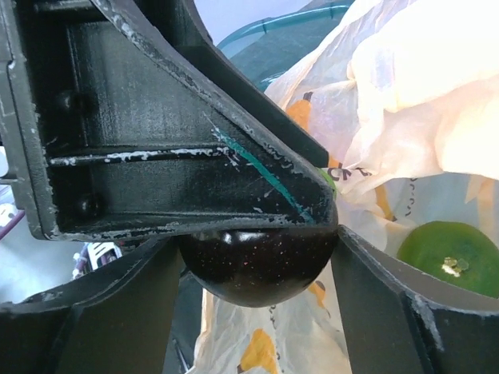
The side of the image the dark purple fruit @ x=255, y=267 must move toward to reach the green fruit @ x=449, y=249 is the right.
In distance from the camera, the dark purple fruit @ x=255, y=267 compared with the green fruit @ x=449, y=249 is closer.
